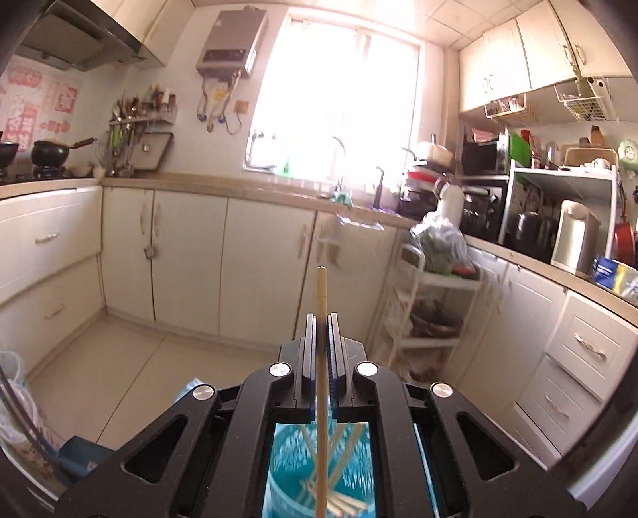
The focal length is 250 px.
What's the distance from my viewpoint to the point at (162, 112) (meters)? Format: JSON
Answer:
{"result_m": 1.123}
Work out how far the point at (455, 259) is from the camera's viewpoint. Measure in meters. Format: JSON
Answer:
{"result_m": 0.815}
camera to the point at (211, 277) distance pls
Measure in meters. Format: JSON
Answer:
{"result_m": 1.015}
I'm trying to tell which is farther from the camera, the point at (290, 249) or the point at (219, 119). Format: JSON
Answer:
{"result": "point at (219, 119)"}
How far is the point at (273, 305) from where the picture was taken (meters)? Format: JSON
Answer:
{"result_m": 1.074}
